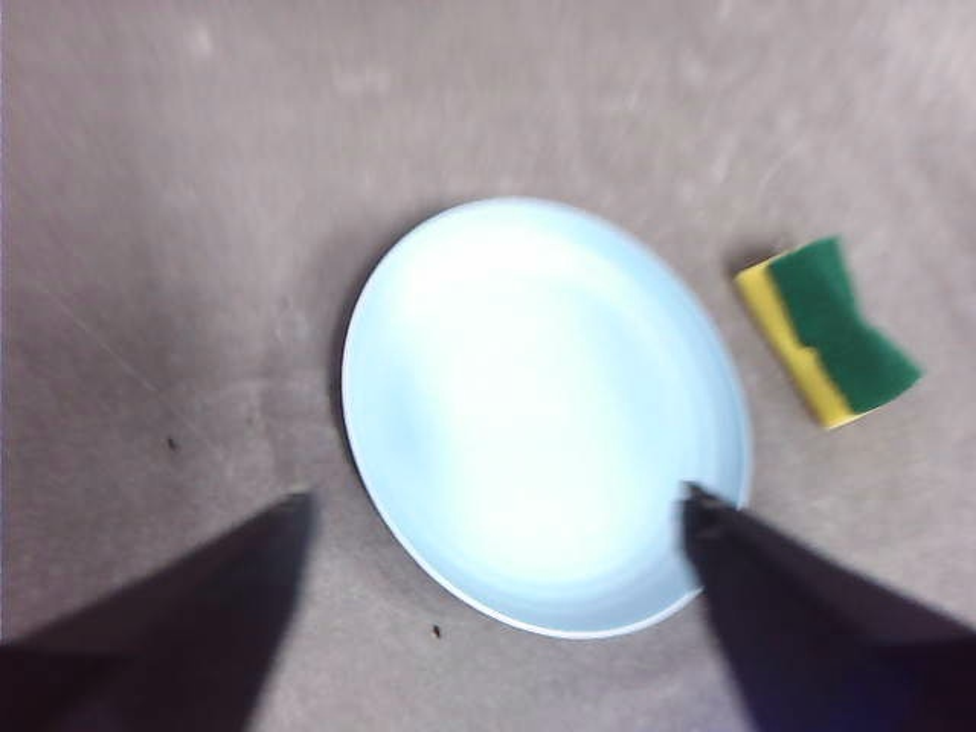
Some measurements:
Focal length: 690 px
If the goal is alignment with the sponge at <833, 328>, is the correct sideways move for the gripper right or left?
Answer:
right
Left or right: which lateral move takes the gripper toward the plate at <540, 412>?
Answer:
right
